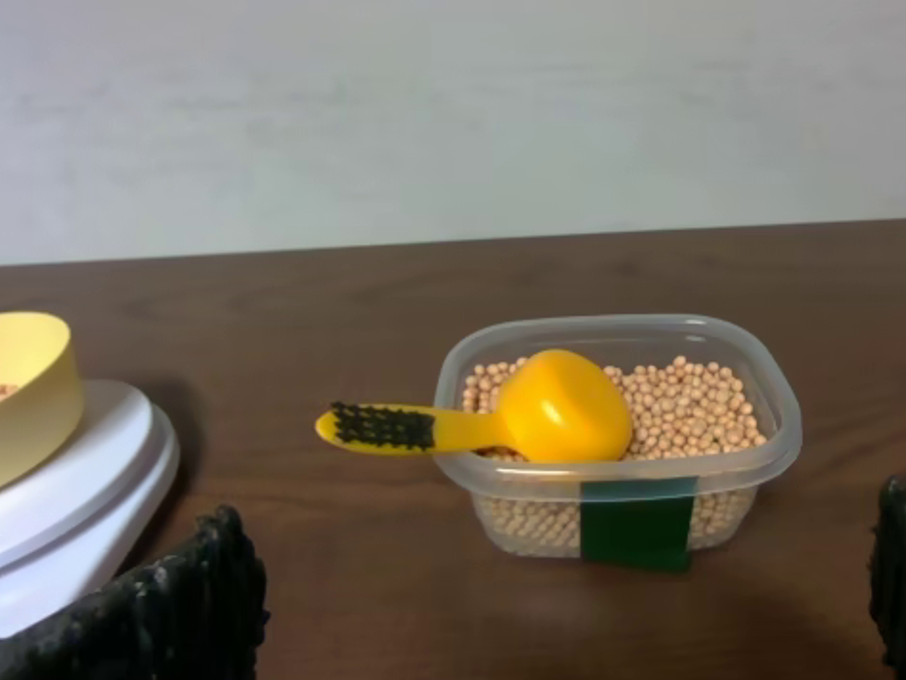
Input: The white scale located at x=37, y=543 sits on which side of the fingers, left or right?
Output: left
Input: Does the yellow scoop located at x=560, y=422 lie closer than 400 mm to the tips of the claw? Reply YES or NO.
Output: YES
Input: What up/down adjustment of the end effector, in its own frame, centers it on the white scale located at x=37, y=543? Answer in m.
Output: down 0.120 m
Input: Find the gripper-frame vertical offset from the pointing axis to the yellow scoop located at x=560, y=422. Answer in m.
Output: down 0.071 m
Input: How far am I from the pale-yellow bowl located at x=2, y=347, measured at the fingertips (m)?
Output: 0.388 m
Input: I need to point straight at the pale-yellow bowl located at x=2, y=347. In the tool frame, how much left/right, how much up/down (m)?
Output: left 0.302 m / down 0.073 m
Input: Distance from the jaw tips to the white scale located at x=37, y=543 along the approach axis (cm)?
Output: 13.4 cm
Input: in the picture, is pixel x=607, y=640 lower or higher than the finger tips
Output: lower
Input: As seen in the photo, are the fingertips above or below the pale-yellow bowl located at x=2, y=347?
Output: below
